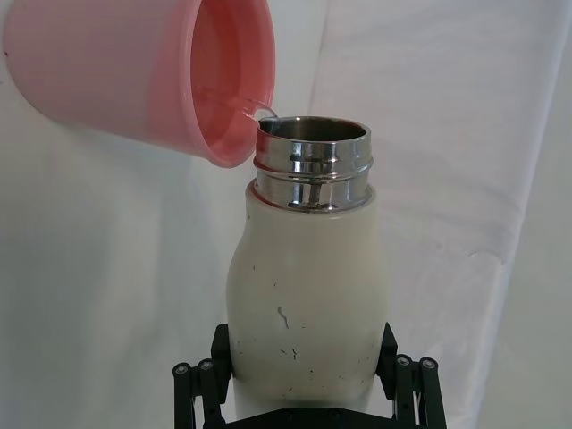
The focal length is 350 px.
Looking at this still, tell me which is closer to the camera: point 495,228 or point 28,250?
point 28,250

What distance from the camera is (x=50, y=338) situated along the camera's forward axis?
16.5 centimetres

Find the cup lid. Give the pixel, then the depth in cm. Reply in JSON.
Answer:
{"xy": [143, 77], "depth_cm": 10.3}

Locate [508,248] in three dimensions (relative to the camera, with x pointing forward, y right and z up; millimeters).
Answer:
(430, 270, -34)

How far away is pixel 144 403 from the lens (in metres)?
0.249

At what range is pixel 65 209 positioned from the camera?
16.0cm

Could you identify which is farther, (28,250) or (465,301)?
(465,301)

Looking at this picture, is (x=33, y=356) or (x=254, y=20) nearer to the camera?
(x=254, y=20)

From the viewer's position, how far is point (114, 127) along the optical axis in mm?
126

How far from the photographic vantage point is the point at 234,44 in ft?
0.481

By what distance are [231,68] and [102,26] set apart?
5.7cm

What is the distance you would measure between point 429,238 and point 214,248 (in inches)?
11.30

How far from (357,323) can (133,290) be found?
14.6 cm

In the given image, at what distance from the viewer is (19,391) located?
6.09 inches

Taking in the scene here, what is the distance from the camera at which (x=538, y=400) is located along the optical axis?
1.503 ft

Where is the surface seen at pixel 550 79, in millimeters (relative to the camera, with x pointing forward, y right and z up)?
(411, 308, 165)

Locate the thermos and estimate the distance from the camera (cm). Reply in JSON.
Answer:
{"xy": [305, 286], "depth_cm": 12.7}

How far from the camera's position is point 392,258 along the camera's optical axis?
471mm

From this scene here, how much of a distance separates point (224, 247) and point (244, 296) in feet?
0.641
